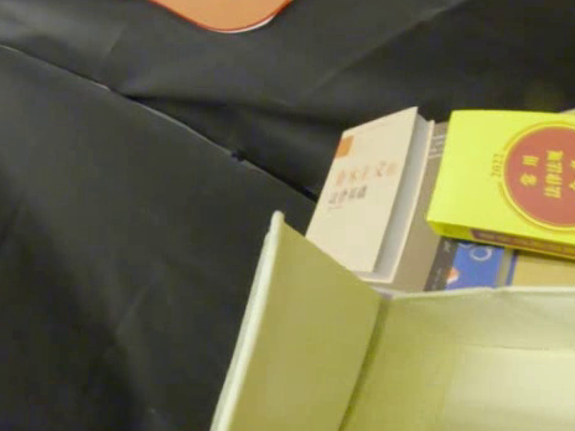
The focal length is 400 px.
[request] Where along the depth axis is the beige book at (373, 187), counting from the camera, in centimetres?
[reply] about 53.6 cm
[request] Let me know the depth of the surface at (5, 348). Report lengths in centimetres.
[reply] about 68.7 cm
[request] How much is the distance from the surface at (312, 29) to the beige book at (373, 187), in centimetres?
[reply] about 31.3 cm
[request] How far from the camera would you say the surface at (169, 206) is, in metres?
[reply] about 0.855 m
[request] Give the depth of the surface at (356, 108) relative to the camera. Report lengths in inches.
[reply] about 27.6 in
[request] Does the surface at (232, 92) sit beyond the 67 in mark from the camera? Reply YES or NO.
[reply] NO
